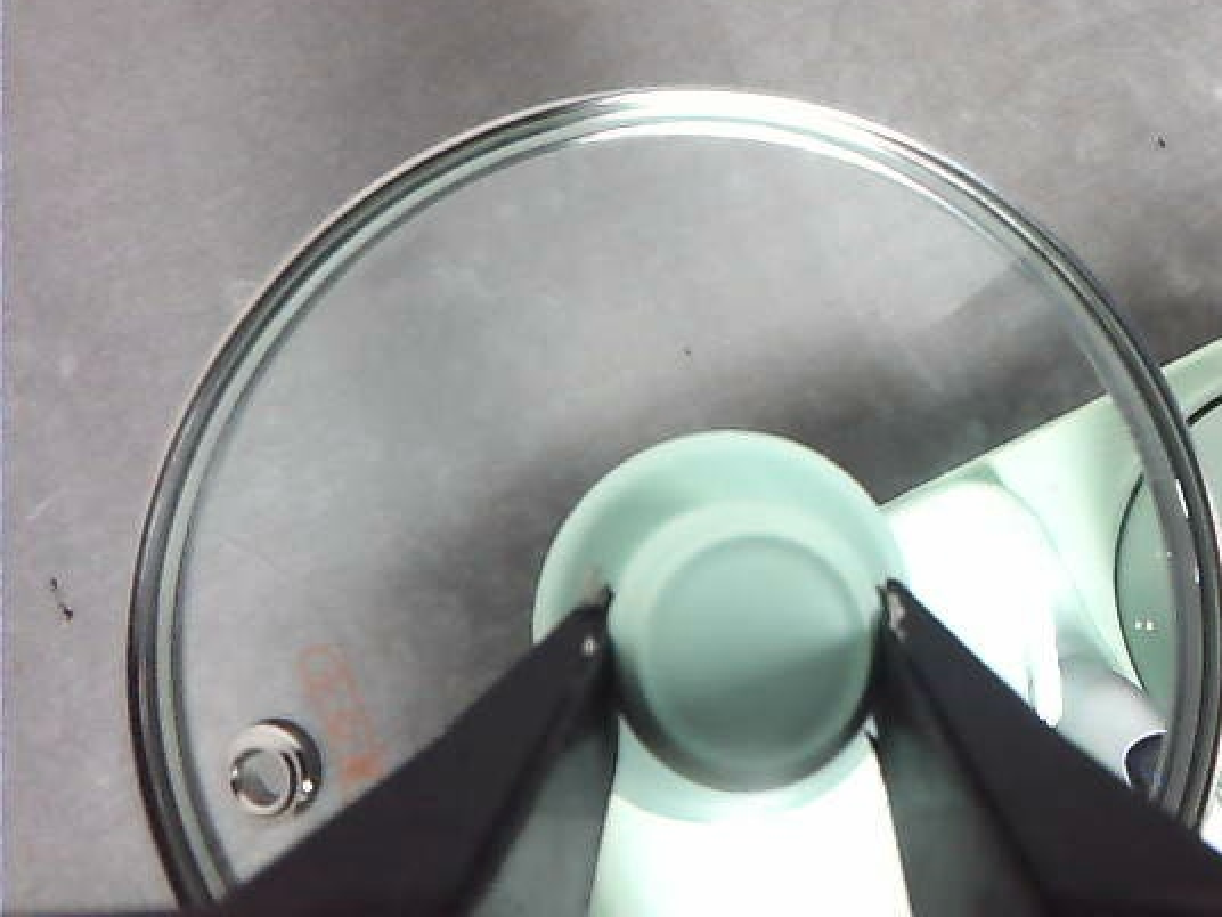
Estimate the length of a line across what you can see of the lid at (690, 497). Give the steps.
Real size: about 15.2 cm
Edge pixels: (155, 492), (1204, 503)
Size in pixels = sqrt((1204 - 155)^2 + (503 - 492)^2) = 1049 px
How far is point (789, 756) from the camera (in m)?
0.106
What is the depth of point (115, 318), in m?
0.381
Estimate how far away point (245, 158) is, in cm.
39.9
